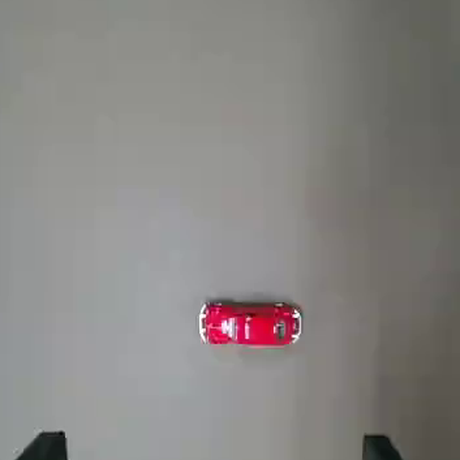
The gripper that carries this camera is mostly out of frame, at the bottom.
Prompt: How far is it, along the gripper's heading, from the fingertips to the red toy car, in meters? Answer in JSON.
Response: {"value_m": 0.412}

